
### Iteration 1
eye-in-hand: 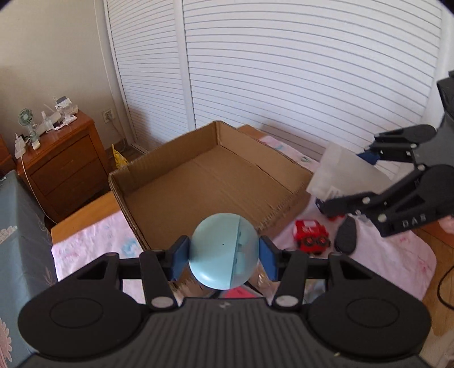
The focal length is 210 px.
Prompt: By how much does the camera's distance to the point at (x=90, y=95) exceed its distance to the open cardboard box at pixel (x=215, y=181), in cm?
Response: 70.3 centimetres

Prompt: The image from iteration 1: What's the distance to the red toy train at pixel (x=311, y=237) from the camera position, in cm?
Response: 28.3 centimetres


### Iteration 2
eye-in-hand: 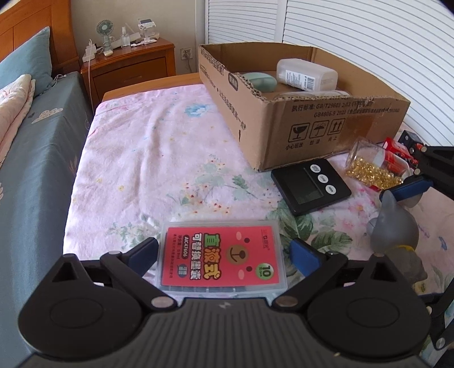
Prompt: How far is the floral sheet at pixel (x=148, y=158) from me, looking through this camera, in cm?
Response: 21.2 centimetres

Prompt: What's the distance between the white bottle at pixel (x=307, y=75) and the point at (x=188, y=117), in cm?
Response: 18.5 centimetres

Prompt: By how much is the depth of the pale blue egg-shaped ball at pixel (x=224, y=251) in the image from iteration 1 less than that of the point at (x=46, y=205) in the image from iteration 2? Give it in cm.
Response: 16.0 centimetres

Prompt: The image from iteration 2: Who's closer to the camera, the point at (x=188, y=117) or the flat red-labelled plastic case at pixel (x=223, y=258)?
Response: the flat red-labelled plastic case at pixel (x=223, y=258)

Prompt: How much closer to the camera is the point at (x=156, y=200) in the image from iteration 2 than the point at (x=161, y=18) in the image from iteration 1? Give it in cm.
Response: 42.8 centimetres

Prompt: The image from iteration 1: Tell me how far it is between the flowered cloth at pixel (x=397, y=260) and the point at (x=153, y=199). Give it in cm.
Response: 45.1 centimetres

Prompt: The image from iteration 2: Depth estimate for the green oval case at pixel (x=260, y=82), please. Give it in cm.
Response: 26.7 centimetres

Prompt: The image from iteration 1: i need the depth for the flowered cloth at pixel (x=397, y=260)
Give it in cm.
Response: 25.3 centimetres

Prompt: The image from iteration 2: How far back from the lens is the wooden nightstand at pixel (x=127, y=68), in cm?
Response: 81.1 centimetres

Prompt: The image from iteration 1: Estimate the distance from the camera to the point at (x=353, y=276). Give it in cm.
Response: 7.6 centimetres

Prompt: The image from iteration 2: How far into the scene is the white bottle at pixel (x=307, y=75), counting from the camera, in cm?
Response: 26.3 centimetres

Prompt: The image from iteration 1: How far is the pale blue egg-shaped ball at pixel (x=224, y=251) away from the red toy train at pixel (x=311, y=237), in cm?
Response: 19.9 centimetres

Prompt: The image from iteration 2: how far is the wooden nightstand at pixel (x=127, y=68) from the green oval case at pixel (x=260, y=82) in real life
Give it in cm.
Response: 86.6 centimetres

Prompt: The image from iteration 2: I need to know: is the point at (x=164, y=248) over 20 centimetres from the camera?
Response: no

